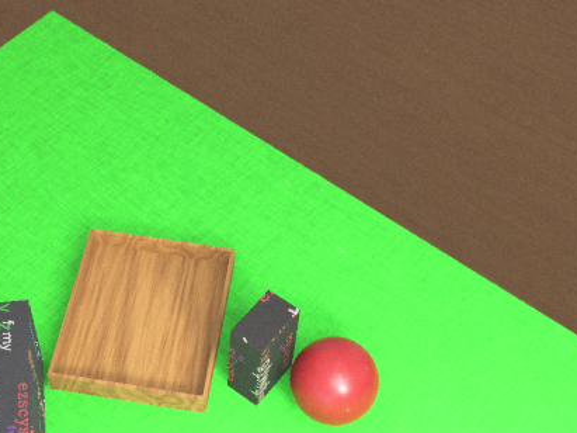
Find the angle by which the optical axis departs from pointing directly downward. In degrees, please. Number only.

38

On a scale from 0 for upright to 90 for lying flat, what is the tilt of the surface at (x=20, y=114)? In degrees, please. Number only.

90

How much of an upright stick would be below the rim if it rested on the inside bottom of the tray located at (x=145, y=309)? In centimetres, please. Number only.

2

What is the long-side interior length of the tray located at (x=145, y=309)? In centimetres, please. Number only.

14

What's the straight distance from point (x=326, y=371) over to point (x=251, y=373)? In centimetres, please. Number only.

6

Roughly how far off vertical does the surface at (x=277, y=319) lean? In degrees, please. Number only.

89

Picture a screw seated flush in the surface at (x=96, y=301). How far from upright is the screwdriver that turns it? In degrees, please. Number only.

0

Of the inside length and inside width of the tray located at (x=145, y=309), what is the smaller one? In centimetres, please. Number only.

12

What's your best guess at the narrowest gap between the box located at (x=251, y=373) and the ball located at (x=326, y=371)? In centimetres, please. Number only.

1

